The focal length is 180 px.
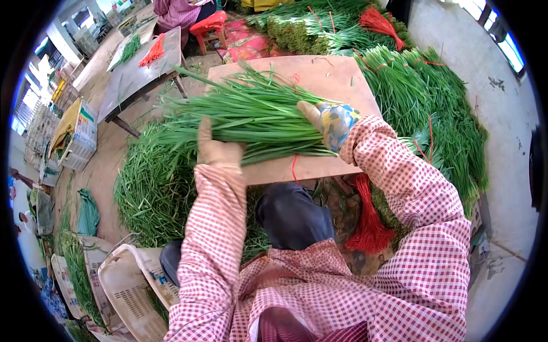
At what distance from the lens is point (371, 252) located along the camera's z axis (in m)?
0.677

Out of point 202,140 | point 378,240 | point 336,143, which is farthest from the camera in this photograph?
point 378,240

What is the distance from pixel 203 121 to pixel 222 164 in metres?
0.093

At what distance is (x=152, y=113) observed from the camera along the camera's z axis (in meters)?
1.047

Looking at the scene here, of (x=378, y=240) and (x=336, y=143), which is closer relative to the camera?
(x=336, y=143)

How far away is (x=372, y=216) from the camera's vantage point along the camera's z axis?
28.09 inches

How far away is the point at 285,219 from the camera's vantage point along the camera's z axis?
0.381 metres

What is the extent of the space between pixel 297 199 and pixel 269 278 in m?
0.188

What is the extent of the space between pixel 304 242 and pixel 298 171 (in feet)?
0.602

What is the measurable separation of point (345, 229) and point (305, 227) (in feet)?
1.659

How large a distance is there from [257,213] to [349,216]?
0.529 m

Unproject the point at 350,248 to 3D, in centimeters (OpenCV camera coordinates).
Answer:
(35.8, 38.8, 71.9)

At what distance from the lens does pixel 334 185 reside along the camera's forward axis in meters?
0.838

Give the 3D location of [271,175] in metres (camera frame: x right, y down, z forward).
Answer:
(-0.012, 0.022, 0.453)

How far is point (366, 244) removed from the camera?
682 millimetres

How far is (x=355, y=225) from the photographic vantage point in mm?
759

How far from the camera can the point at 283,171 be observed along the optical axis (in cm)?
45.7

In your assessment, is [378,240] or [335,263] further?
[378,240]

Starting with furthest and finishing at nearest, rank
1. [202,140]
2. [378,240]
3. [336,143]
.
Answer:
1. [378,240]
2. [202,140]
3. [336,143]

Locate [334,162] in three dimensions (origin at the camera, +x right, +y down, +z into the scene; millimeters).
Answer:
(157, -11, 453)

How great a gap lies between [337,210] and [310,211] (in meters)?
0.480

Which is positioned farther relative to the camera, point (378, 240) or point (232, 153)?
point (378, 240)

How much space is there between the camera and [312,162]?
0.458 meters
